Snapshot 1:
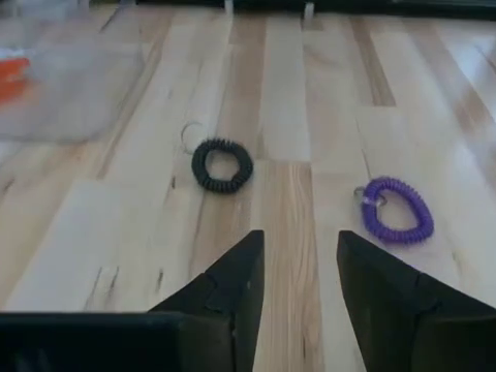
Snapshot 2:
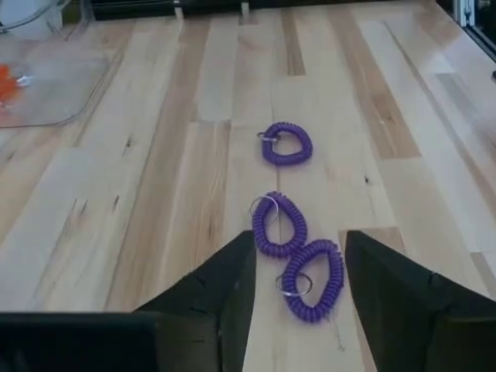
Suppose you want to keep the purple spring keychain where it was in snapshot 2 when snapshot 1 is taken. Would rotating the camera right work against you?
No.
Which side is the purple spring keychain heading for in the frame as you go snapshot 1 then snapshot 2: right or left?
Left.
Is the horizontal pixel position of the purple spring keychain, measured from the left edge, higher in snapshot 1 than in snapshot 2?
Yes.
